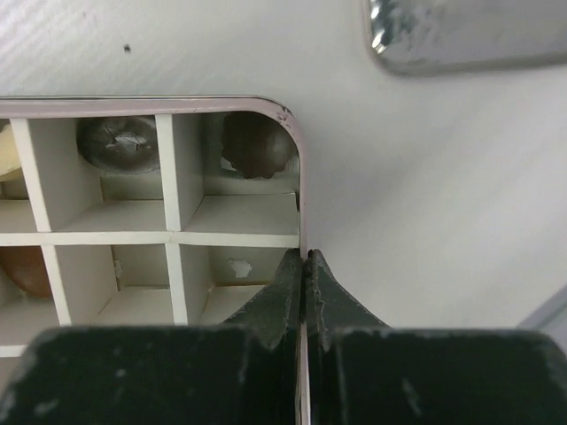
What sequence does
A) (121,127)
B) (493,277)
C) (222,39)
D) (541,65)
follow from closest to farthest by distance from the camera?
(121,127) → (222,39) → (541,65) → (493,277)

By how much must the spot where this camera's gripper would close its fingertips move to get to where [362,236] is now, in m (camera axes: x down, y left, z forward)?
(-0.002, -0.041, 0.082)

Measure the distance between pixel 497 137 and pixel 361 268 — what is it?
0.384ft

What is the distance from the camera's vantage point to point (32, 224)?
15.2 centimetres

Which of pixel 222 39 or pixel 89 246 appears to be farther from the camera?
pixel 222 39

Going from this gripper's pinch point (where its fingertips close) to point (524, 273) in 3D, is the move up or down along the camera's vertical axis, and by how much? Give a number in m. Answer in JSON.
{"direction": "down", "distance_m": 0.026}

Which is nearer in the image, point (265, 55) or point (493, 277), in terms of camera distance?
point (265, 55)

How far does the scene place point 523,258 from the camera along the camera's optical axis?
0.847ft

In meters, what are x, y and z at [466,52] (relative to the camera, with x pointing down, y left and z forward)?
(-0.089, -0.102, 0.206)

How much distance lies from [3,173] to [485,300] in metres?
0.29

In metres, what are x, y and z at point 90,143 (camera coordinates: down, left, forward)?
(-0.028, 0.078, 0.160)

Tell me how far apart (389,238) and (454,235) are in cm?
4.7

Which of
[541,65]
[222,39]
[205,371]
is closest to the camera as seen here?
[205,371]

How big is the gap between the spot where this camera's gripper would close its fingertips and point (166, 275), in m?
0.08

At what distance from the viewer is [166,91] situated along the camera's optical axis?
0.625ft

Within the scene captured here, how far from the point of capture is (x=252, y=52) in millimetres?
191

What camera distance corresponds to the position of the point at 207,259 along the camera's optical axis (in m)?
0.19

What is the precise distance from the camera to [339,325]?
0.252 feet

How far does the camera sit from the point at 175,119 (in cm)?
14.1

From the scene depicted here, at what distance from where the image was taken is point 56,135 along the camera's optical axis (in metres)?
0.15

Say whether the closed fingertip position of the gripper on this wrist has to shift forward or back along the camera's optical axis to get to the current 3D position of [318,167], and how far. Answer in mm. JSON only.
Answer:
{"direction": "forward", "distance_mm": 65}

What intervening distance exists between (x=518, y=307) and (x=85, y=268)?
0.28m

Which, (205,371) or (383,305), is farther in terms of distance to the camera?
(383,305)

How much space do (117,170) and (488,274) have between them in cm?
23.9

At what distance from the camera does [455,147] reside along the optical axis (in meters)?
0.22

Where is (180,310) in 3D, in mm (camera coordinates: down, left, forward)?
(40, 41, 158)

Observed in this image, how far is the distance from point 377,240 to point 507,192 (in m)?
0.09
